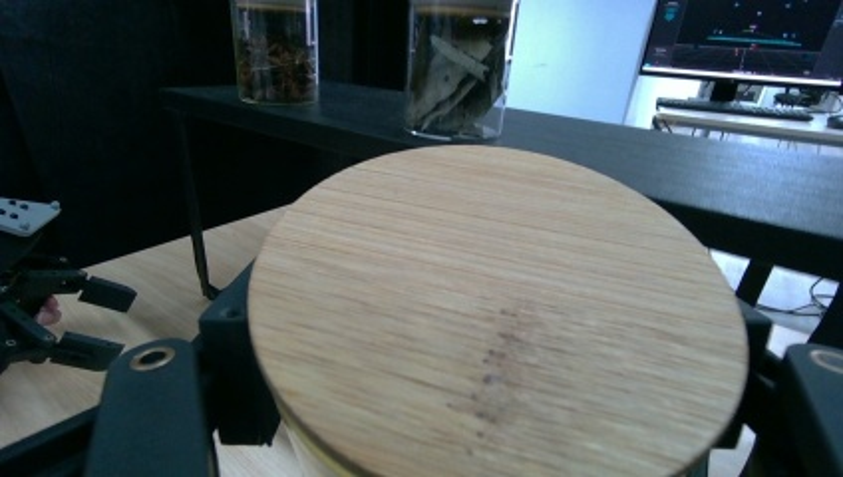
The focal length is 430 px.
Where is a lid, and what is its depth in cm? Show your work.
Location: (498, 307)
Edges: (249, 312), (738, 312)
Size in the image = 738 − 249 = 489 px
Actual size ≈ 7.6 cm
Distance from the camera = focal length × actual size / size in the image = 430 × 7.6 / 489 = 6.7 cm
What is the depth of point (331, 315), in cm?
6.5
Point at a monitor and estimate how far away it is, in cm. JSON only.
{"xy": [746, 34], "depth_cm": 146.6}
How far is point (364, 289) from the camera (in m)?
0.070
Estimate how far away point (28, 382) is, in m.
0.348
